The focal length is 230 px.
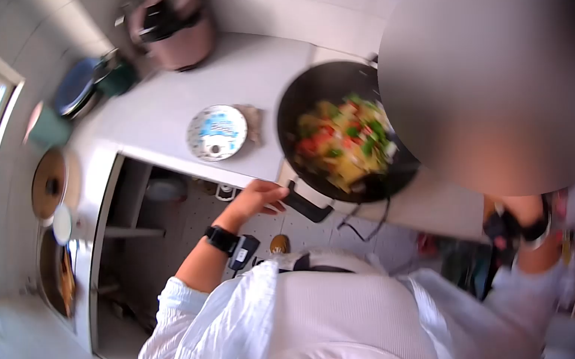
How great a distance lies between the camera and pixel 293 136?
1.839 ft

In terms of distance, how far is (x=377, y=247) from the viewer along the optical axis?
125.0 cm

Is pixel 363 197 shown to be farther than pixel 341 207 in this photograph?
No

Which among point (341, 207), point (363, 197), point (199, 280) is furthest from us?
point (341, 207)

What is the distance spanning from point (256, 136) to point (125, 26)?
2.174 ft

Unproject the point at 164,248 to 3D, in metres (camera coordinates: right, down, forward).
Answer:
(-0.788, 0.454, 1.280)

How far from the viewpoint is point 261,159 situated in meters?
0.644

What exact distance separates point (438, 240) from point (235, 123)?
51.52 inches

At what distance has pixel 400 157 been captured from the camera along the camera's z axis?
540mm

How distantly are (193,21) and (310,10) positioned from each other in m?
0.379

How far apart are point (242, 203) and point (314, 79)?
15.64 inches

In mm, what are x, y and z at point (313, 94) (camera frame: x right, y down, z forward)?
(73, -231, 594)

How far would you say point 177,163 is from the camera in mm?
684

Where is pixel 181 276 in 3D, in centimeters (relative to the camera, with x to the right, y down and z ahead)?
(-18.2, 17.0, 34.2)

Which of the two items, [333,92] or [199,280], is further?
[333,92]

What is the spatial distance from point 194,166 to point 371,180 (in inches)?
20.55

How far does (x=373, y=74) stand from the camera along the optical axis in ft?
1.768

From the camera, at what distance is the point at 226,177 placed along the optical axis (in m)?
0.689

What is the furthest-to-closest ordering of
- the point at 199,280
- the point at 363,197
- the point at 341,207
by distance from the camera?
the point at 341,207 → the point at 363,197 → the point at 199,280

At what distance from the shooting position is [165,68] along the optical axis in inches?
26.88

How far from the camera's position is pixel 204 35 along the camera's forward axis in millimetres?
619

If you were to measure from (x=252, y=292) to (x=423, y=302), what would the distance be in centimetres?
21.2
